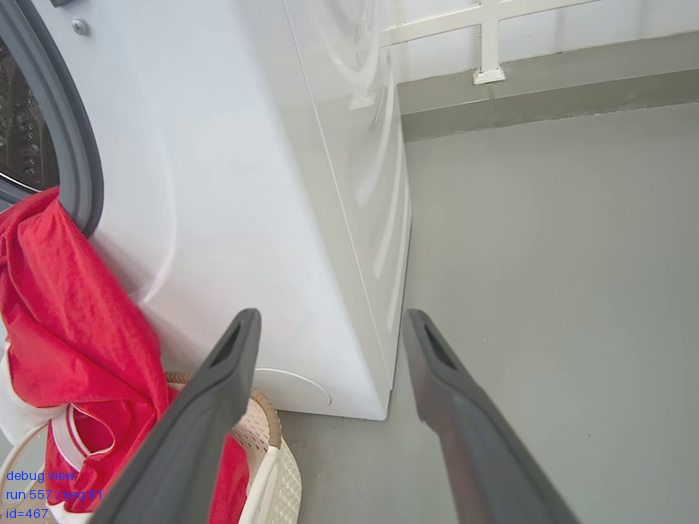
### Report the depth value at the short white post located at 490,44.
100.2cm

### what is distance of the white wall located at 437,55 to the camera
110.3cm

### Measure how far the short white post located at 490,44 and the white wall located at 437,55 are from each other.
15.6cm

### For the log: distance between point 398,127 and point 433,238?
21.2cm

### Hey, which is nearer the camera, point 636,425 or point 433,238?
Point 636,425

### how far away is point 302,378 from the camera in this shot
37.7cm

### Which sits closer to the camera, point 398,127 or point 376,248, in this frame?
Point 376,248

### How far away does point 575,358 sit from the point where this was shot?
46.8cm

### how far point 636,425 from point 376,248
34.9cm

